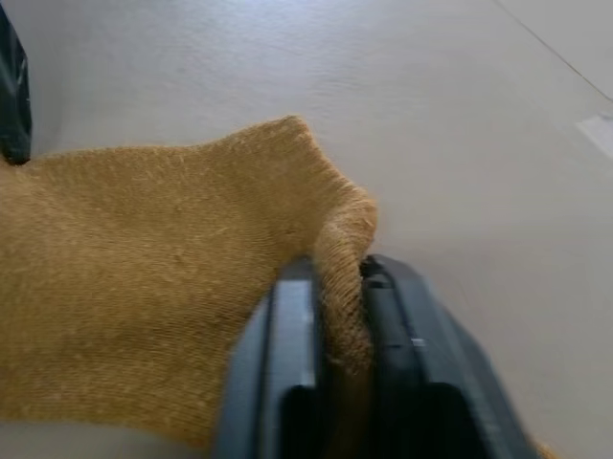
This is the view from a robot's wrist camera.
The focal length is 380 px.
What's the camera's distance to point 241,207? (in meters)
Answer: roughly 0.108 m
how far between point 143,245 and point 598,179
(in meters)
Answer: roughly 0.168 m
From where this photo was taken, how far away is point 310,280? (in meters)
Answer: roughly 0.079 m
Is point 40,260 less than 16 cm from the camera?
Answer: yes
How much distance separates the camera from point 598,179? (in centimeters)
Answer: roughly 14.8 cm
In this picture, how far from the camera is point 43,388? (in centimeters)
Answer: roughly 7.8 cm
